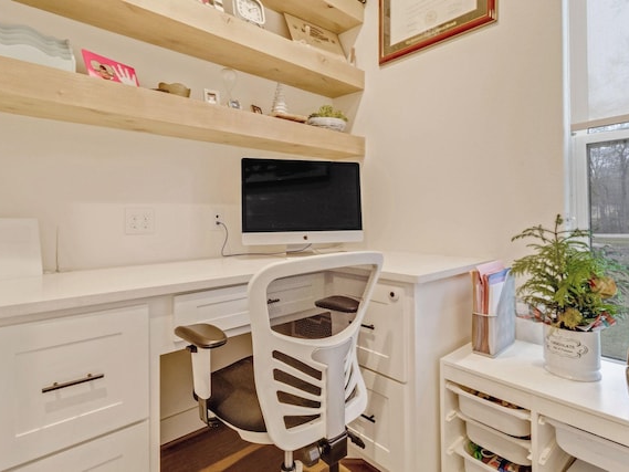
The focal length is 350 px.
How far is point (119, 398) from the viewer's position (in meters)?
1.01

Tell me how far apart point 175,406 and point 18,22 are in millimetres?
1718

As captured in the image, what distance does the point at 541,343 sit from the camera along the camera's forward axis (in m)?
1.50

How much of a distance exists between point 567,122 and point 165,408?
2.22 m

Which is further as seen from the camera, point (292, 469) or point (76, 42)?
point (76, 42)

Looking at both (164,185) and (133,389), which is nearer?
(133,389)

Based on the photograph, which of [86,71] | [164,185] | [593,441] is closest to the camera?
[593,441]

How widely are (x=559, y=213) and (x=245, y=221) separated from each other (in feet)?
4.53

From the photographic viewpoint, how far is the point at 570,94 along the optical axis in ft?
4.77

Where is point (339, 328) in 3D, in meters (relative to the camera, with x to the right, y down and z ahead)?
(0.08, 0.28, 1.03)

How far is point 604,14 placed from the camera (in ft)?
4.50

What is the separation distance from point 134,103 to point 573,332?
1754 mm

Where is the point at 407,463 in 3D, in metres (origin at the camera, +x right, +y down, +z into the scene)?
(0.35, 0.86, 1.30)

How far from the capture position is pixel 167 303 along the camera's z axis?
3.69 feet

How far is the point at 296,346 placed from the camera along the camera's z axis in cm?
94

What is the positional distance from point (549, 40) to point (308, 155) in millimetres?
1305

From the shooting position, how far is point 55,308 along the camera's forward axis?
2.94ft

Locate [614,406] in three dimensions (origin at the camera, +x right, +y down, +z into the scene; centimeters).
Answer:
(86, 49, 98)

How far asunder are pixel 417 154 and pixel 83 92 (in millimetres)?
1554

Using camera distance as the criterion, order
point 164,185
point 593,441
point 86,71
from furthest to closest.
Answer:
point 164,185
point 86,71
point 593,441

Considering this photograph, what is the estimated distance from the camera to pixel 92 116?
4.40 ft

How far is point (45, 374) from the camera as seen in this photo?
2.93 feet

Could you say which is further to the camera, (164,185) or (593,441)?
(164,185)
